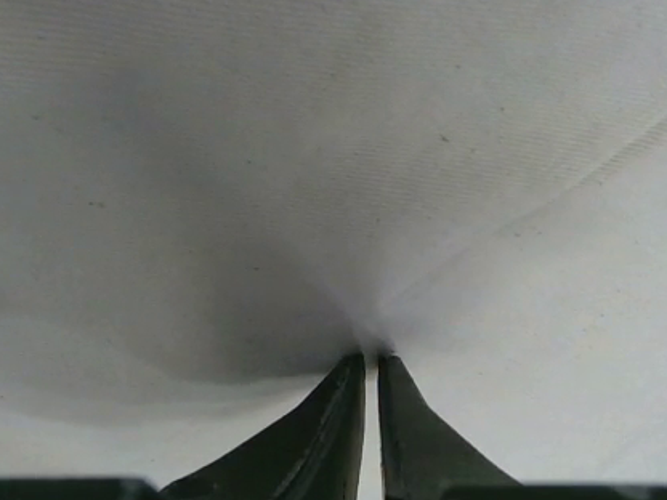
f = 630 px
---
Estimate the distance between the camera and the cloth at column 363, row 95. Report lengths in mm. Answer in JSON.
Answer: {"result_mm": 84}
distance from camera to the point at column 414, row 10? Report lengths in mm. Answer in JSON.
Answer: {"result_mm": 76}
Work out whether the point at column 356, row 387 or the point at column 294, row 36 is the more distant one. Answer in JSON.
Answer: {"result": "point at column 356, row 387"}
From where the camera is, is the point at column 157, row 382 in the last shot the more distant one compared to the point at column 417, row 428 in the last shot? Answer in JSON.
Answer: {"result": true}
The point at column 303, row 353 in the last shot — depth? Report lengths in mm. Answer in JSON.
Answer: {"result_mm": 135}
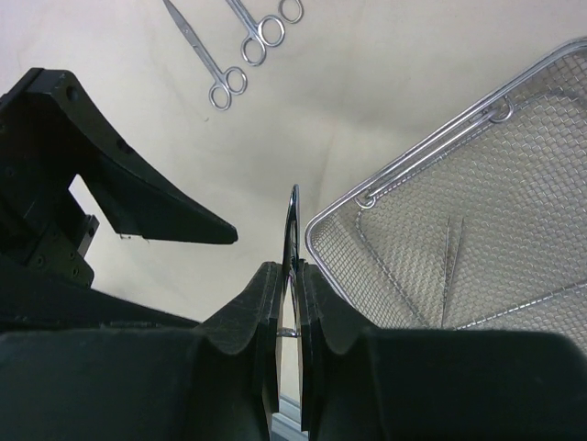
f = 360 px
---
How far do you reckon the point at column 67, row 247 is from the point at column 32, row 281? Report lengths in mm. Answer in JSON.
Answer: {"result_mm": 57}
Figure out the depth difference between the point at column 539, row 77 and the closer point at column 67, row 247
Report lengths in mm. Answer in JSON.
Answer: {"result_mm": 85}
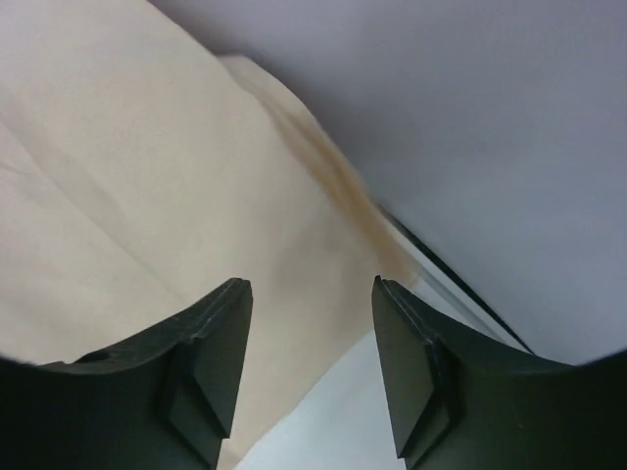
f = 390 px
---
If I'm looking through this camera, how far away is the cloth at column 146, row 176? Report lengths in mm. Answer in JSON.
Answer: {"result_mm": 303}
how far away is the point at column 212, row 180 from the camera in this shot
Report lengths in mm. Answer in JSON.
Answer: {"result_mm": 311}
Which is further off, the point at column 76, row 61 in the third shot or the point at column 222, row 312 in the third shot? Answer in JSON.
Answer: {"result": "point at column 76, row 61 in the third shot"}
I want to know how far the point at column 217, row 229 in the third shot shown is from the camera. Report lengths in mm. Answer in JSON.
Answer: {"result_mm": 311}
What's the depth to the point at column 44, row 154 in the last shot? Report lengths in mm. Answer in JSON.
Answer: {"result_mm": 290}
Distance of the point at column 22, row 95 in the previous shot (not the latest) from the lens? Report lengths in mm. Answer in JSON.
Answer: {"result_mm": 149}
